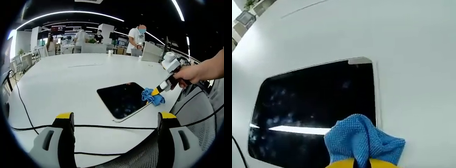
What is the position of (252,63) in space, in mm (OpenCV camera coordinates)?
(-278, -71, 325)

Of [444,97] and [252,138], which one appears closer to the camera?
[444,97]

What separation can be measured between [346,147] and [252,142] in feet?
0.615

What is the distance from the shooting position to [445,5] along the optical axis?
0.240m

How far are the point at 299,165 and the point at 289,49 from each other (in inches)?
9.33

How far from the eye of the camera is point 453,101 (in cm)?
12.2

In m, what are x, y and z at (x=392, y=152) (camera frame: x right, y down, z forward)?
(0.043, 0.060, 0.100)

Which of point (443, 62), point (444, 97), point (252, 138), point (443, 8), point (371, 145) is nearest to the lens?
point (371, 145)

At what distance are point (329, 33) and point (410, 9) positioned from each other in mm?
194

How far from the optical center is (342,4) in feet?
1.098

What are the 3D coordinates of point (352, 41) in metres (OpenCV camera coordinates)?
(0.014, -0.076, 0.221)

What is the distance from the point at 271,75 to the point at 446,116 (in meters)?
0.306

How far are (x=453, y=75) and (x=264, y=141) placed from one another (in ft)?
0.991

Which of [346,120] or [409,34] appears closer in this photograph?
[346,120]

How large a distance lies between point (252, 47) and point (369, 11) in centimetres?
42.7

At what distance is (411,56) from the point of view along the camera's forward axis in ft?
0.563

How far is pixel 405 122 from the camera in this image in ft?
0.423

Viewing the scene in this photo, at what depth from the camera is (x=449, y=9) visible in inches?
8.93

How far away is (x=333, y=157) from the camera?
106 millimetres

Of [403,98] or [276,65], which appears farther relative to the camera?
[276,65]

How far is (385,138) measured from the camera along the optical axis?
104 millimetres

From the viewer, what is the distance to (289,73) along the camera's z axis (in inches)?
8.76

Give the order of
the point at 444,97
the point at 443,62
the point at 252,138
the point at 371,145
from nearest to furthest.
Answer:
1. the point at 371,145
2. the point at 444,97
3. the point at 443,62
4. the point at 252,138
